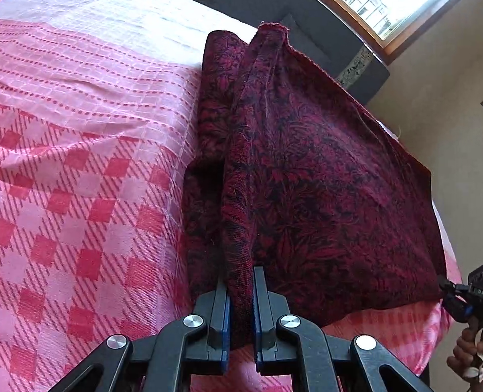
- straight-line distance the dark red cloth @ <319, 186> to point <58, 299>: 6.5 in
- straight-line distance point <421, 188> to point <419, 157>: 73.8 in
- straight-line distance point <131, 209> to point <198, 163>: 2.0 in
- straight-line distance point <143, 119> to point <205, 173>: 2.3 in
